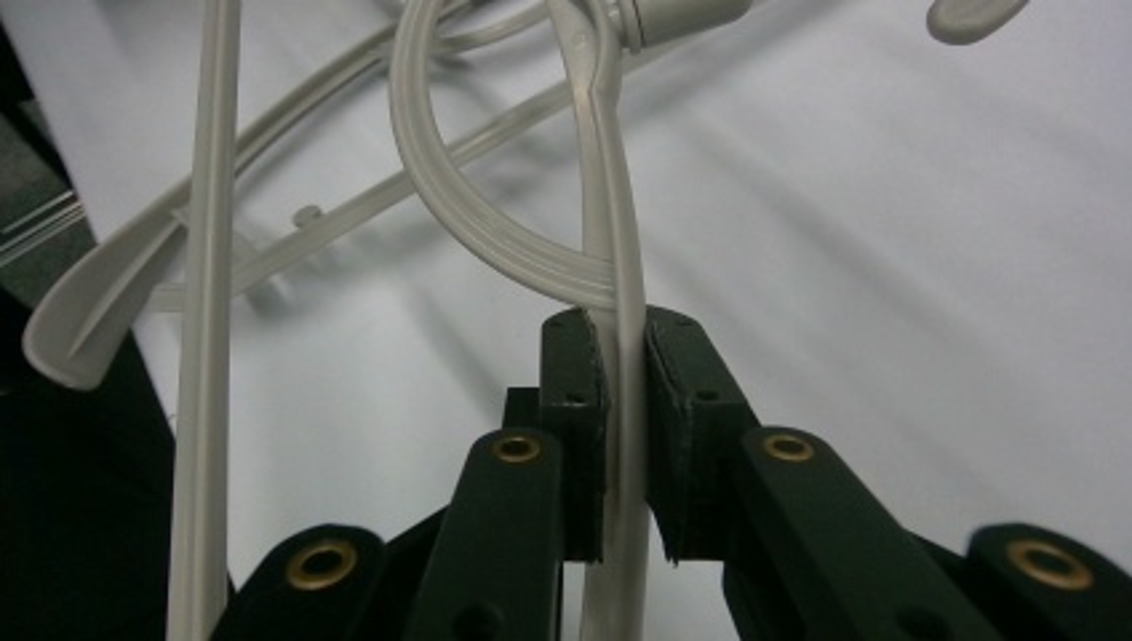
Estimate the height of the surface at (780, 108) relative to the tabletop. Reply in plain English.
Its height is 0.00 m.
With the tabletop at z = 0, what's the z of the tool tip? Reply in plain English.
The tips are 0.06 m up.
